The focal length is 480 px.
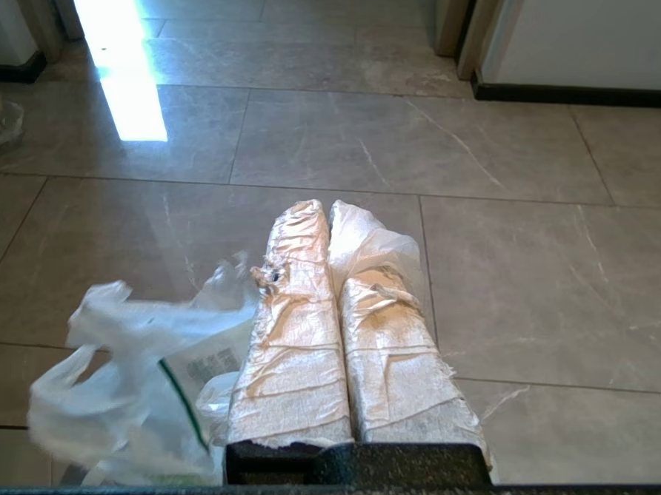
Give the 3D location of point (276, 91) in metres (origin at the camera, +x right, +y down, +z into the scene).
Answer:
(-0.153, -0.432, 1.308)

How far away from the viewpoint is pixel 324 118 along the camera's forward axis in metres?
1.240

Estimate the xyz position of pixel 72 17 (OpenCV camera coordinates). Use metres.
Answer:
(-0.779, -0.698, 1.364)

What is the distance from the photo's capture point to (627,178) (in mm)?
1163

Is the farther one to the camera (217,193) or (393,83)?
(393,83)

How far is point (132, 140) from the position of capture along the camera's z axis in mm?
1142

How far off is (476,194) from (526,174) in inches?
5.83

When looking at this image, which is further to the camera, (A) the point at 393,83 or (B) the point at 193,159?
(A) the point at 393,83

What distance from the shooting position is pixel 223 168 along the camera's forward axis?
1.099 meters

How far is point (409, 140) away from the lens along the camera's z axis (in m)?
1.201

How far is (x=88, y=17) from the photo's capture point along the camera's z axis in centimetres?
153.7

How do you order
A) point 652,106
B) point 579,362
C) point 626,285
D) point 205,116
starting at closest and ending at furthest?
point 579,362 < point 626,285 < point 205,116 < point 652,106

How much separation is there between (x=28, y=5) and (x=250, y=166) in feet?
2.636

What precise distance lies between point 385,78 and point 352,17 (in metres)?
0.377

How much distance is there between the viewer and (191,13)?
158.3cm

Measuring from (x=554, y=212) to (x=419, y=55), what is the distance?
672mm

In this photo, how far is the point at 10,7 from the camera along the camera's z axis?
46.10 inches

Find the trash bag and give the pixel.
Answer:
(134, 376)
